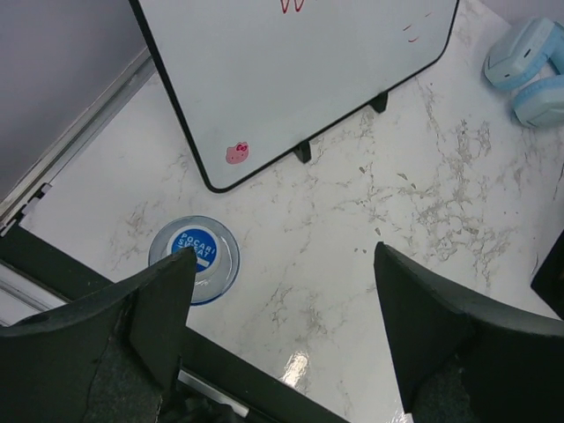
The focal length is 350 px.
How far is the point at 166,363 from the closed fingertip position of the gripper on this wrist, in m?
0.061

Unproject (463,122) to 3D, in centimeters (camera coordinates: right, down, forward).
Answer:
(27.6, -14.2, 53.4)

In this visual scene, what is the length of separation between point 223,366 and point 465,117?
0.499 meters

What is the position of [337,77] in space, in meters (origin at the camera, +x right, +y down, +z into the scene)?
(0.058, -0.158, 0.400)

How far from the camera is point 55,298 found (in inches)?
13.58

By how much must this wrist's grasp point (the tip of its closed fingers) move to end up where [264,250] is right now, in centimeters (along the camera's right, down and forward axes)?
(-2.5, 2.6, 26.2)

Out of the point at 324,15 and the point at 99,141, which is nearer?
the point at 324,15

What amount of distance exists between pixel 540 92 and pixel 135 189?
22.17 inches

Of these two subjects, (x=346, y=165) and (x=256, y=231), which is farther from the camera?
(x=346, y=165)

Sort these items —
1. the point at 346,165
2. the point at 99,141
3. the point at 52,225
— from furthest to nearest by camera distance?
the point at 346,165 → the point at 99,141 → the point at 52,225

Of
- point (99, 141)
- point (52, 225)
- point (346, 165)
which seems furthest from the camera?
point (346, 165)

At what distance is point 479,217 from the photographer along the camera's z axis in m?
0.499

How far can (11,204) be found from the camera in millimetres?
382

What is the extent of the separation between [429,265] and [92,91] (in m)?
0.490

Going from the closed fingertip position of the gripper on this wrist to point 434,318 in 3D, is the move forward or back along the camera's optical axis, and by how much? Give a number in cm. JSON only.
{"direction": "back", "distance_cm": 6.1}

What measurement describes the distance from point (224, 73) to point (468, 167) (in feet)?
1.293

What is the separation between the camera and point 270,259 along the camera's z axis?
1.347 feet

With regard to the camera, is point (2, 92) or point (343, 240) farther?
point (343, 240)

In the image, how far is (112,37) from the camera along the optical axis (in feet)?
1.324

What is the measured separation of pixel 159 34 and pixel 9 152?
0.241 m

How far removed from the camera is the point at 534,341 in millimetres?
52

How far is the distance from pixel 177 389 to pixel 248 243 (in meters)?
0.169

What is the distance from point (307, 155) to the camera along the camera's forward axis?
435 mm

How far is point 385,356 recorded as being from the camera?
417 millimetres

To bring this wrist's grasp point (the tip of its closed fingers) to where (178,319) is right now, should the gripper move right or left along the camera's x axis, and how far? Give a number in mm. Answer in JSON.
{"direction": "left", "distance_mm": 38}

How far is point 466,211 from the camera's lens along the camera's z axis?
0.496 m

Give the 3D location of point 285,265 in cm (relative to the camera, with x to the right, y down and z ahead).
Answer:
(-0.2, 6.3, 41.3)
